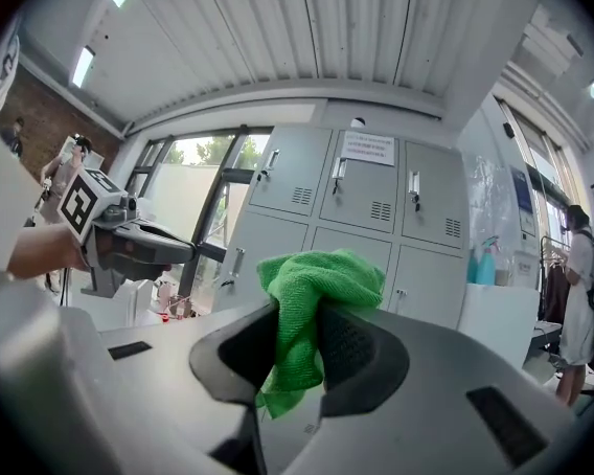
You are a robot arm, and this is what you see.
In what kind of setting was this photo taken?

The photo was taken indoors, in a bright room with a white ribbed ceiling and large windows.

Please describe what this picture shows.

The picture shows a wide-angle view of a gripper holding a crumpled green cloth in front of grey lockers, with a hand operating another device on the left and people in the background.

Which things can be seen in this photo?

In view are a green cloth, grey lockers with a paper notice, black gripper jaws, another hand-held device with a black-and-white marker, windows and some people.

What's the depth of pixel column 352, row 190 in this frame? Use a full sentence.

The camera is separated from pixel column 352, row 190 by 54.3 centimeters.

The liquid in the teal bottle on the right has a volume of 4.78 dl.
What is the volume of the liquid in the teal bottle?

The volume of the liquid in the teal bottle is 4.78 dl.

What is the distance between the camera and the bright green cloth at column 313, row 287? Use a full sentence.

The bright green cloth at column 313, row 287 has a depth from the camera of 9.2 centimeters.

